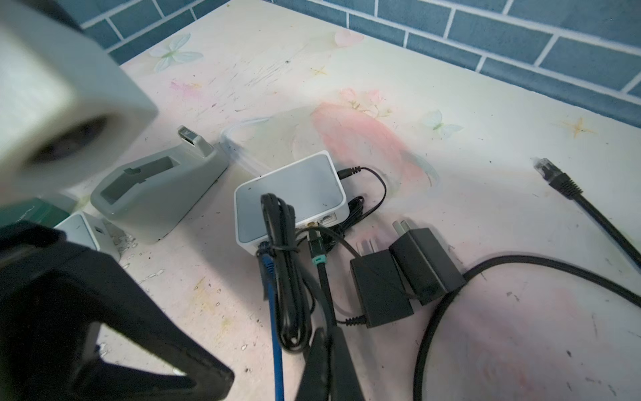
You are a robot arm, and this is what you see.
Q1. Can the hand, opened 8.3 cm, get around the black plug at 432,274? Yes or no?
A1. Yes

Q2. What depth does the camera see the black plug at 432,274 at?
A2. 16.7 cm

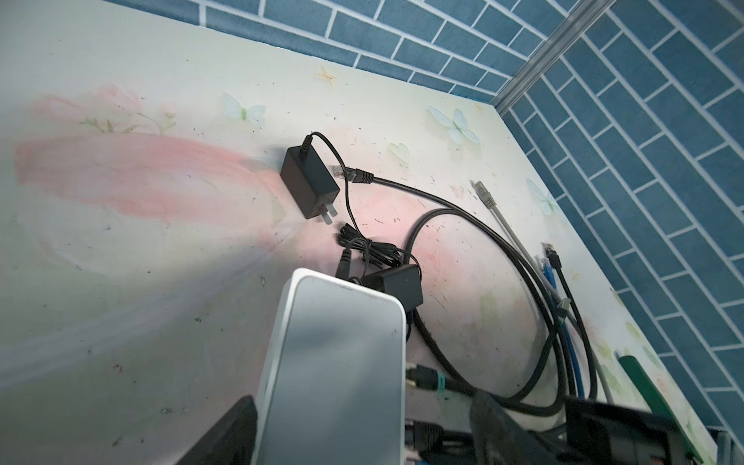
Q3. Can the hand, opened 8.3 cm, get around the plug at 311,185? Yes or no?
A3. Yes

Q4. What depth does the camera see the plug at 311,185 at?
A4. 21.9 cm

